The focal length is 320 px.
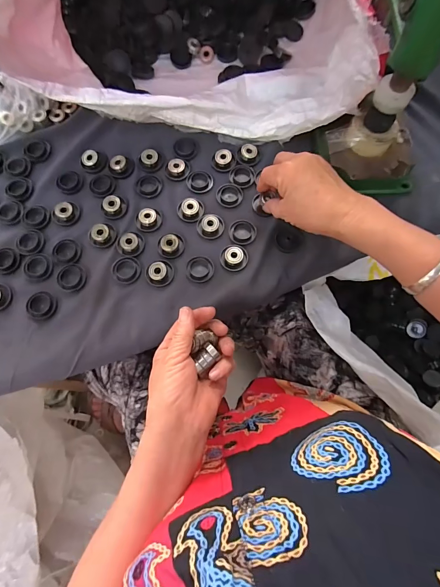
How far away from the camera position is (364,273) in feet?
1.62

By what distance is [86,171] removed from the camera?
431 mm

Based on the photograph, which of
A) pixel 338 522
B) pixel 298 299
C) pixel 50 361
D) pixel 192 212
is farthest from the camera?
pixel 298 299

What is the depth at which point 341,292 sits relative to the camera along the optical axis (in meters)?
0.65

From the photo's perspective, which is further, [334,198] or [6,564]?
[6,564]

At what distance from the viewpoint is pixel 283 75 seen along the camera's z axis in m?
0.45

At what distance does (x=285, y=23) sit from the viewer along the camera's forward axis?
1.677 feet

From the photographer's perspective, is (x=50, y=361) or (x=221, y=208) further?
(x=221, y=208)

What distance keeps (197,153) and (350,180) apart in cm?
20.6

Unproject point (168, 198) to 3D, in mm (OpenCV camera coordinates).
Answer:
(-67, -125, 424)

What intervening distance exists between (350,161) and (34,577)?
2.099ft

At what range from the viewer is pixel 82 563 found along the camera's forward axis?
287mm

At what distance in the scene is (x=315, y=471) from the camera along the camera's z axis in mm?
233

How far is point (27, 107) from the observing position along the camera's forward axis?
445mm

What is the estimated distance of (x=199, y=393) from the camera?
0.31m

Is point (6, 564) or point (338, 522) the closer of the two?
point (338, 522)

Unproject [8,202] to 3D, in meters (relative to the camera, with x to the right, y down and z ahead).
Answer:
(-0.272, -0.117, 0.413)

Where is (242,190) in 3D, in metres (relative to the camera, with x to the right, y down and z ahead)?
(0.030, -0.137, 0.427)

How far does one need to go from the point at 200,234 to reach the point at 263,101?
0.715 ft

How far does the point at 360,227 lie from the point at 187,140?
0.27m

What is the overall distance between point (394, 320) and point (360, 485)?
0.50 m

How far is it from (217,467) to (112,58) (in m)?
0.56

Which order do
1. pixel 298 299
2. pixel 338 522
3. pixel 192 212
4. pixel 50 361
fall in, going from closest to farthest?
pixel 338 522 < pixel 50 361 < pixel 192 212 < pixel 298 299
